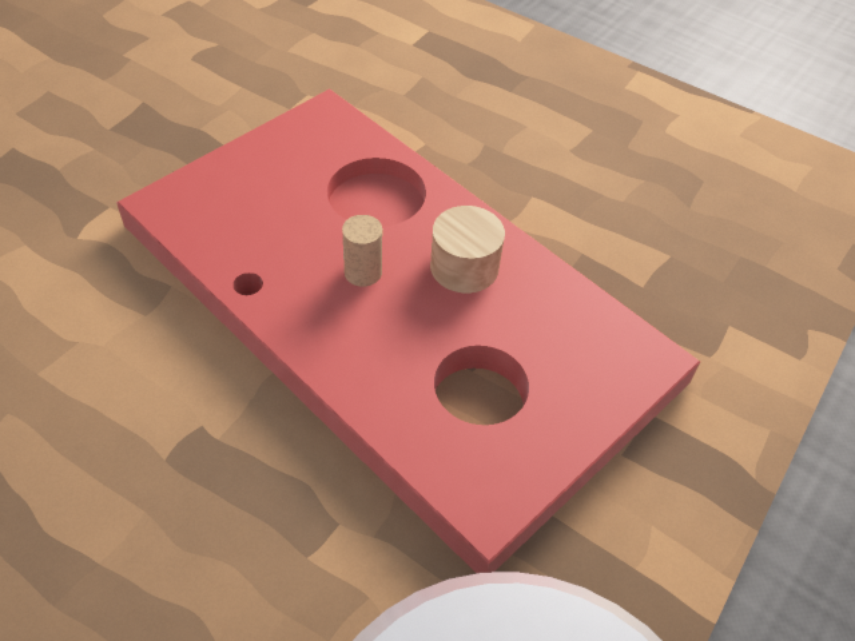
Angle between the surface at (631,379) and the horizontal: 0°
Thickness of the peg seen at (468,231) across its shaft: 0.02 m
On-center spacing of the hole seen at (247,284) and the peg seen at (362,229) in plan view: 0.03 m
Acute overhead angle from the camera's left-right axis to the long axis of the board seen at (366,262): 46°
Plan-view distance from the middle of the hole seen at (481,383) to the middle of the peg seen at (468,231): 0.04 m
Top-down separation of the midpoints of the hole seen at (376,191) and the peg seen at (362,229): 0.04 m
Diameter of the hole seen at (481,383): 0.03 m
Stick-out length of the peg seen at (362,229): 0.02 m
